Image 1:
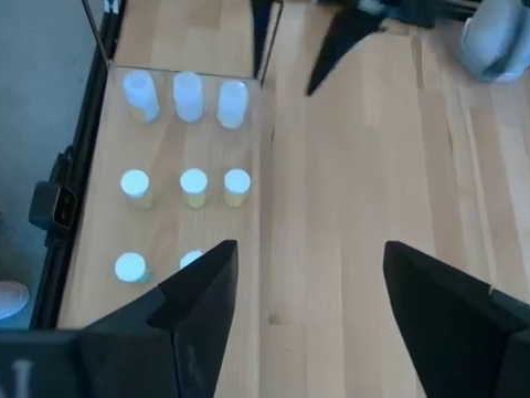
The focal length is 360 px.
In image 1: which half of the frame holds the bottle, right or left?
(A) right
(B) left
(B)
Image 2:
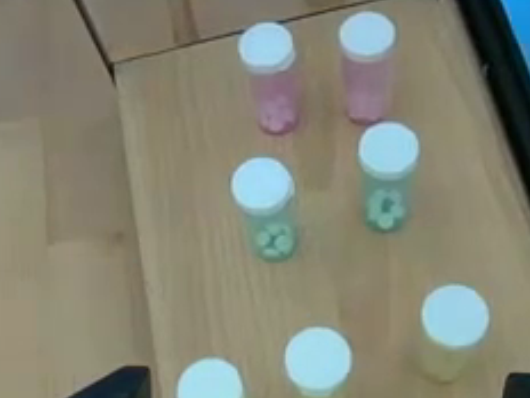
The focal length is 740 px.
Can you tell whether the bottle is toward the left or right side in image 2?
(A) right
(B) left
(A)
